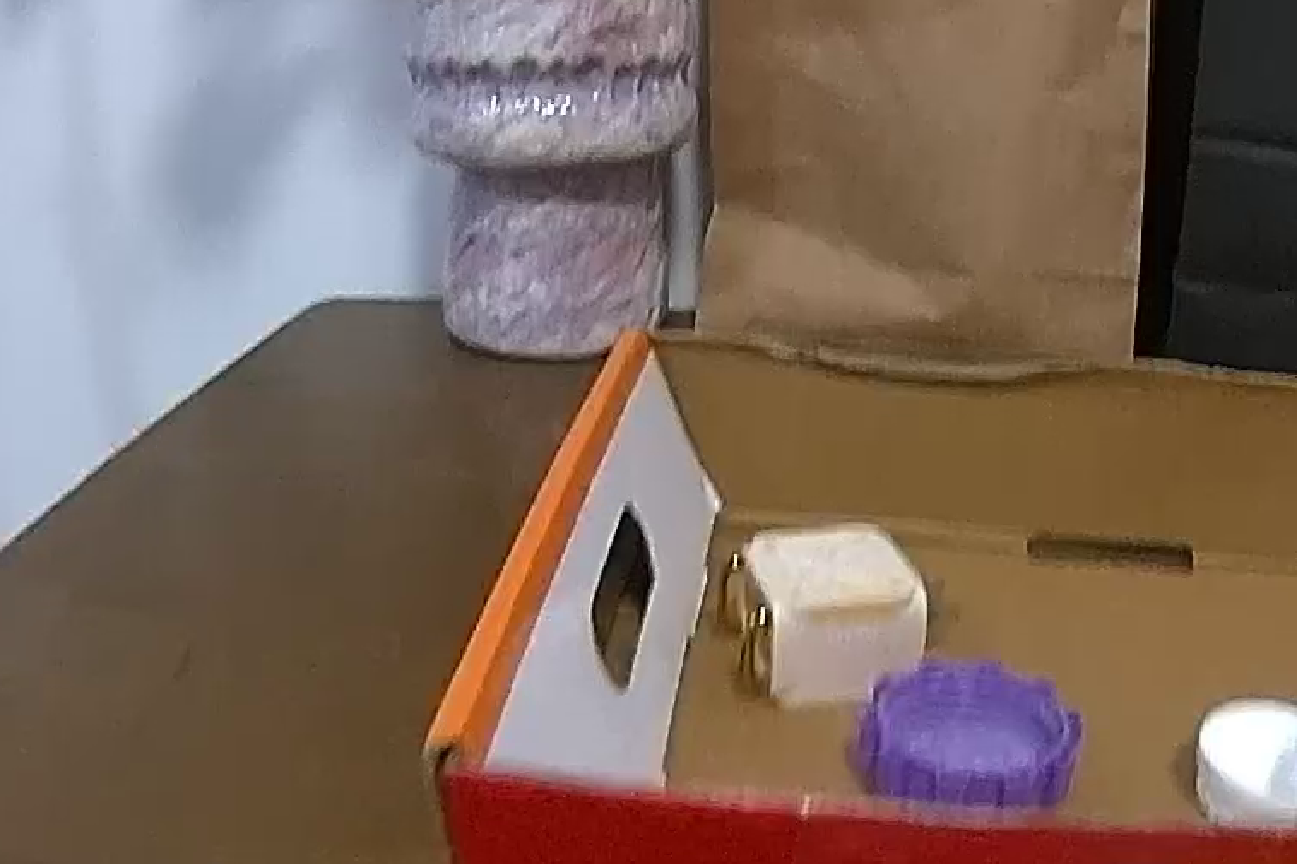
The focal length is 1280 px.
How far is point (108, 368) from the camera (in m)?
0.767
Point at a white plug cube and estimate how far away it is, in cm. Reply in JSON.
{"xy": [829, 606], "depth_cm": 33.2}
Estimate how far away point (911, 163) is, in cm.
55.5
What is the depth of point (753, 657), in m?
0.348
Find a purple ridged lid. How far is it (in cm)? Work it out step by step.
Pixel: (952, 729)
Endpoints: (859, 721), (1079, 743)
Apparent span = sqrt((1079 - 859)**2 + (743 - 721)**2) = 221 px
Real span ~ 5.3 cm
Depth = focal length * real span / apparent span = 1280 * 5.3 / 221 = 30.7 cm
